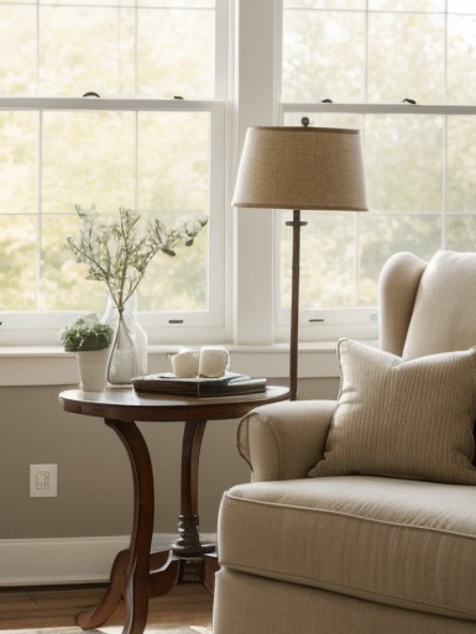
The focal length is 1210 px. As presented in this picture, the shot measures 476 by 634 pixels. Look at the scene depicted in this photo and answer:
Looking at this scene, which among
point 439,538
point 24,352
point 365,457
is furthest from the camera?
point 24,352

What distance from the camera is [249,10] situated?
12.7 feet

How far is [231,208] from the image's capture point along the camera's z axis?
3993mm

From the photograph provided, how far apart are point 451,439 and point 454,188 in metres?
1.42

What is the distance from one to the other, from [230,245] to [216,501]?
829mm

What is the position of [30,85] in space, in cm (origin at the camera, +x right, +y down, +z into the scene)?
(-67, -75, 390)

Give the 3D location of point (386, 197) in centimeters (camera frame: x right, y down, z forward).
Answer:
(50, -40, 406)

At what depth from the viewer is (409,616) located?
255 centimetres

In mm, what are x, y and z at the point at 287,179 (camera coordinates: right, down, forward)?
(131, -365, 3213)

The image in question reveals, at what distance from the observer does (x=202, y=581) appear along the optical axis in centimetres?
344

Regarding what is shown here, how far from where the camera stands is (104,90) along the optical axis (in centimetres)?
393

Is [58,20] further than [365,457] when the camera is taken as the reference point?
Yes

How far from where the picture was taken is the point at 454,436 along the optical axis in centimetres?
289

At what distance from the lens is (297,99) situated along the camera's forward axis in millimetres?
4008

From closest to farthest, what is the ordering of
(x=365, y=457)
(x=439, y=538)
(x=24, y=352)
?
1. (x=439, y=538)
2. (x=365, y=457)
3. (x=24, y=352)

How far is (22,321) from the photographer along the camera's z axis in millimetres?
3948

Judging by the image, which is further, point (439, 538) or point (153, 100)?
point (153, 100)

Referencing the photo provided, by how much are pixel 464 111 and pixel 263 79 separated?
0.71m

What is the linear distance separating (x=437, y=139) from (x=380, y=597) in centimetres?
195

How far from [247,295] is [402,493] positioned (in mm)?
1394

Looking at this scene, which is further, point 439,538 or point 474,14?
point 474,14

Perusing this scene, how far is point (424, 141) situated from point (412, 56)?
29 cm

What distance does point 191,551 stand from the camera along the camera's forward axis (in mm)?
3424
